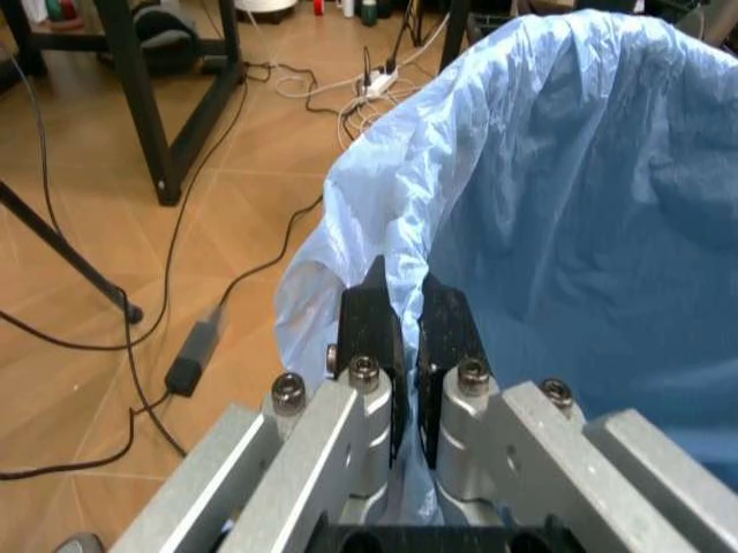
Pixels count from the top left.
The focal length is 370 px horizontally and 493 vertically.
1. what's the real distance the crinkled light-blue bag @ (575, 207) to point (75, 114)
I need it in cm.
Around 186.1 cm.
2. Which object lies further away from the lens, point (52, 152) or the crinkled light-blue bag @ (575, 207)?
Point (52, 152) is the more distant one.
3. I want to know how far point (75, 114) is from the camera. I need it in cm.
146.7 cm from the camera.
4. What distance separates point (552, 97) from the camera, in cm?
It's 13.9 cm away.
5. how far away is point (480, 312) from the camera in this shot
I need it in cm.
Depth: 21.5 cm.
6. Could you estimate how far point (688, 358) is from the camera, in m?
Its depth is about 0.183 m.
